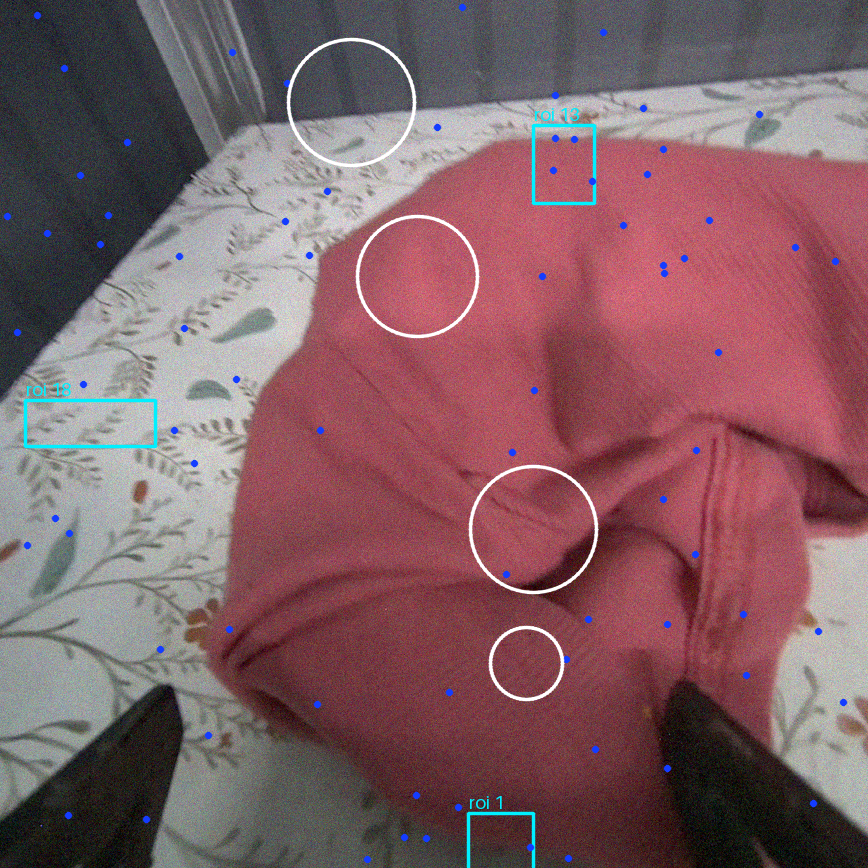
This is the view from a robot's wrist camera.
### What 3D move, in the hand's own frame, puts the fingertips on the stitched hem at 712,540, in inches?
2.4 inches to the right, then 1.0 inches up, then 0.7 inches forward

